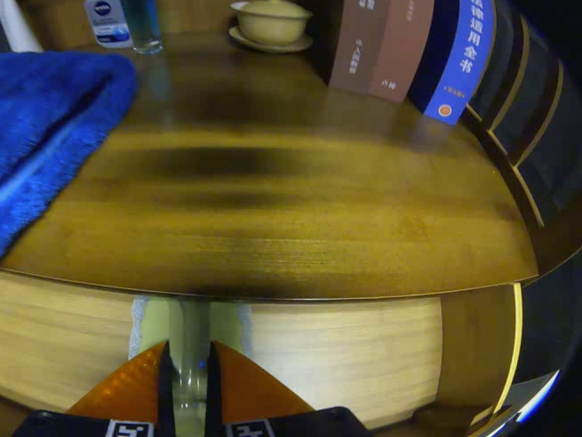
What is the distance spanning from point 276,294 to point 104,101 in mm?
166

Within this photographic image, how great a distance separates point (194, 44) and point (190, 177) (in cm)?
22.0

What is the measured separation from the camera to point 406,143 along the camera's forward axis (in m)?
0.205

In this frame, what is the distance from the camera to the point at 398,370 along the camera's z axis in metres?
0.221

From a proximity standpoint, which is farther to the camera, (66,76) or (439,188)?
(439,188)

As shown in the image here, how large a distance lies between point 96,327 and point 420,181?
27.8 centimetres

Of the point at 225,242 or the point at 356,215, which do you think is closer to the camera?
the point at 225,242

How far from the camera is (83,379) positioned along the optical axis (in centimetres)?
15.9

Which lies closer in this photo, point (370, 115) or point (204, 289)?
point (204, 289)

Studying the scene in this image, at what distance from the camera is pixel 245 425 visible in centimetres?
5.9

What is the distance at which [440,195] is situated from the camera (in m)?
0.182

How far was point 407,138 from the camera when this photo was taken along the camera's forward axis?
209 millimetres

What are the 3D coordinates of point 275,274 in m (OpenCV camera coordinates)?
(-0.006, 0.028, 0.129)

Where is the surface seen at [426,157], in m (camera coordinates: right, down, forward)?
(0.108, -0.052, 0.202)

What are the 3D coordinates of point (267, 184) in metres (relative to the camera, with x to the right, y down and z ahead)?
(-0.012, -0.021, 0.156)

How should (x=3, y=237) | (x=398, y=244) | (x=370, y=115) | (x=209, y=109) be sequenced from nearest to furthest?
(x=3, y=237), (x=398, y=244), (x=209, y=109), (x=370, y=115)

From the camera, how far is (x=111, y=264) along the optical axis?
113 mm

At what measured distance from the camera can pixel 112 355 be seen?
0.176 m

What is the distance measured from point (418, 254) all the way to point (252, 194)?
0.327 feet

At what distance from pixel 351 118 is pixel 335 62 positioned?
55mm

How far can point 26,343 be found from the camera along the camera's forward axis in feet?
0.507

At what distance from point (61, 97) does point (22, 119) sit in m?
0.027

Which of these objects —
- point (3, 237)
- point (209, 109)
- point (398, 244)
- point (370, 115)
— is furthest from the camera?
point (370, 115)
